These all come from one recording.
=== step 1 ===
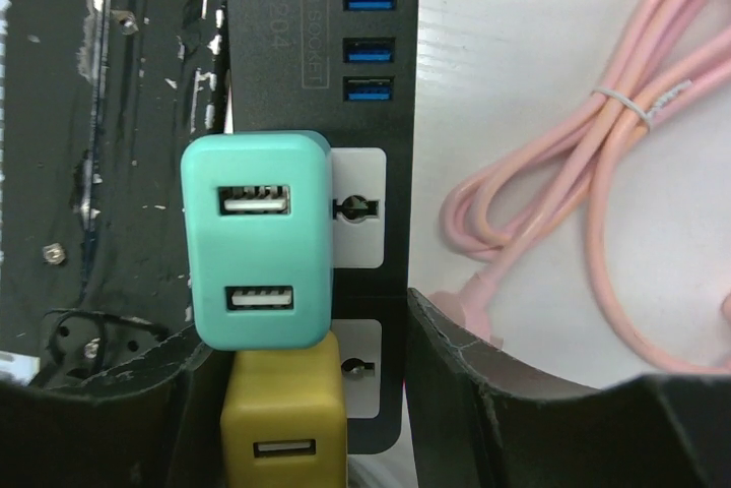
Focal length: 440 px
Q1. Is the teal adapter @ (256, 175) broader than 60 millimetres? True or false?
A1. false

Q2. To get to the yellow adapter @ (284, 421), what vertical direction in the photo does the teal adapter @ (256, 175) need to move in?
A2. down

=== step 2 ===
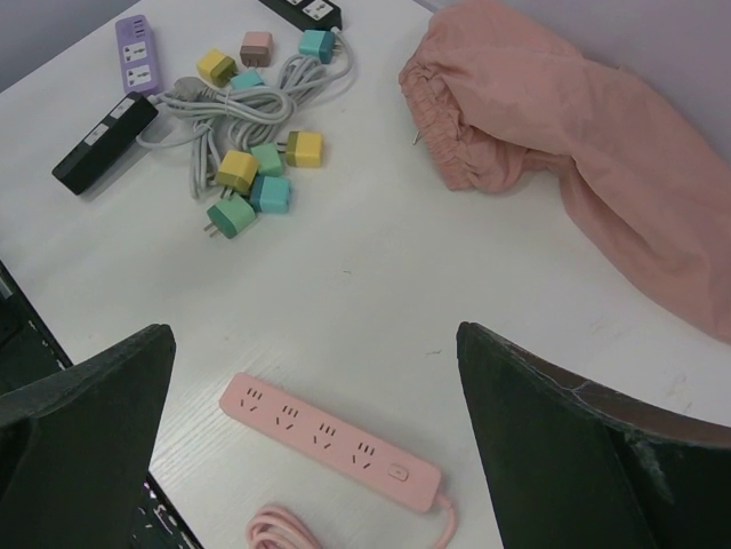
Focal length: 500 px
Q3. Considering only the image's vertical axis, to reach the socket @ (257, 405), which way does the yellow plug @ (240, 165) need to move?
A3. down

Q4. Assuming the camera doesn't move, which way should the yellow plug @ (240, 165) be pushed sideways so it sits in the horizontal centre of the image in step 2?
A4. right

